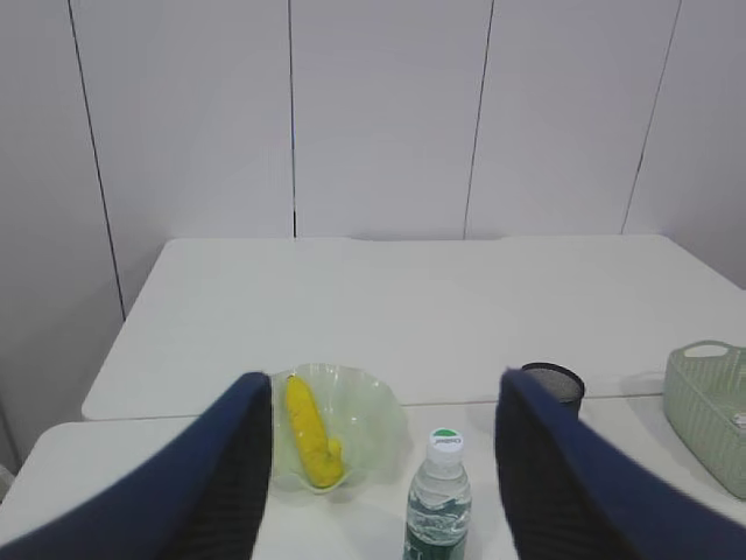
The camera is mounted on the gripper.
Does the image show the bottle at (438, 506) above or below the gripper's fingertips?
below
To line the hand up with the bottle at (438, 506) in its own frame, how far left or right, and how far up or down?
5.4 cm right and 31.8 cm down
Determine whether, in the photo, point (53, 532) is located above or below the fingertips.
below
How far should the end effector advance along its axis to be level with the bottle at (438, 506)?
30.3 cm
